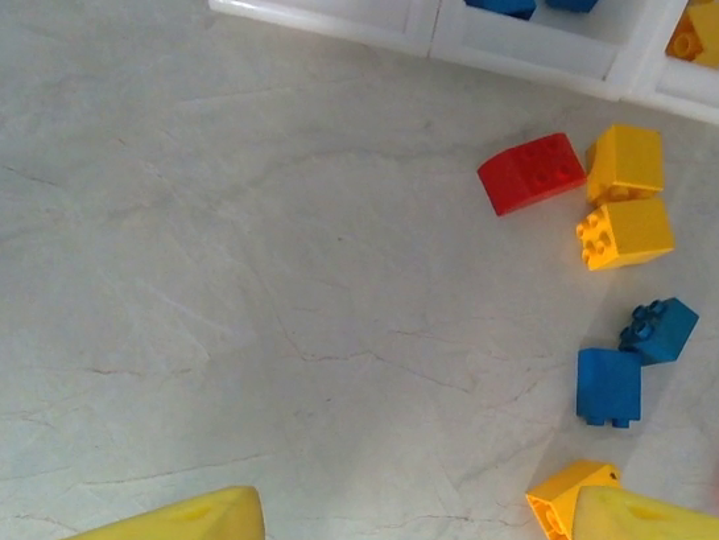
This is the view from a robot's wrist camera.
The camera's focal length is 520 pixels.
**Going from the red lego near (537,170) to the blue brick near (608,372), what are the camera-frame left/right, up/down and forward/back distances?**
Right by 3.8 cm, down by 11.6 cm and back by 0.9 cm

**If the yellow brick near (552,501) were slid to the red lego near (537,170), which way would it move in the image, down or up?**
Up

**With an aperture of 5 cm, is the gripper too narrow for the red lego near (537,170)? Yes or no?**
No

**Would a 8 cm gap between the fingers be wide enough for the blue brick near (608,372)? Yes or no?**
Yes

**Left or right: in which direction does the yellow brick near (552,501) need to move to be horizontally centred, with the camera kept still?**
Left

